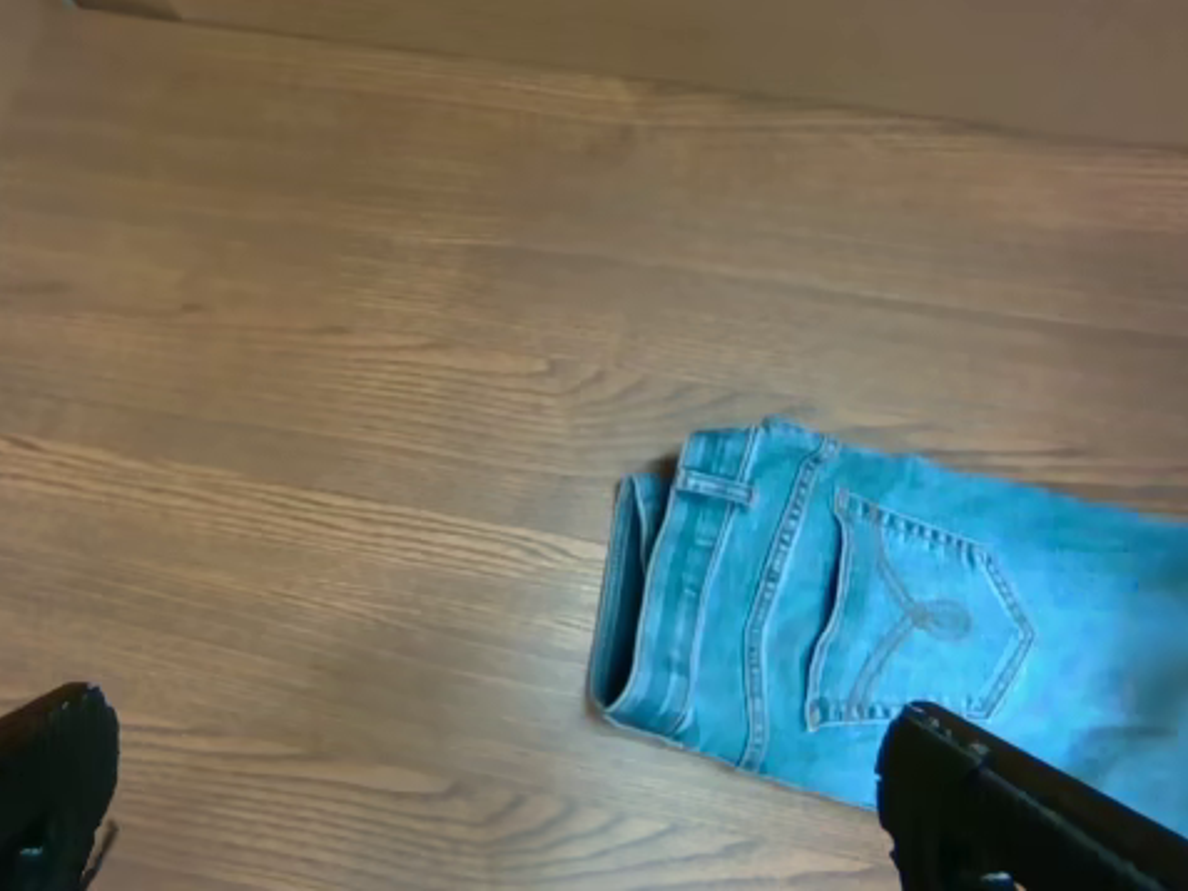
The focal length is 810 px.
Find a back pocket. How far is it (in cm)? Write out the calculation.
Position in the image: (925, 640)
Endpoints: (833, 610), (1031, 639)
Size in the image = sqrt((1031 - 833)^2 + (639 - 610)^2) = 200 px
Physical size: about 12.6 cm
Depth = focal length * physical size / size in the image = 810 * 12.6 / 200 = 51.0 cm
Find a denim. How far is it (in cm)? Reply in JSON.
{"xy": [845, 581], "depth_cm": 50.8}
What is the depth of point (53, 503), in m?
0.552
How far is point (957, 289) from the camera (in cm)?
58.5
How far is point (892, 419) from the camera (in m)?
0.557
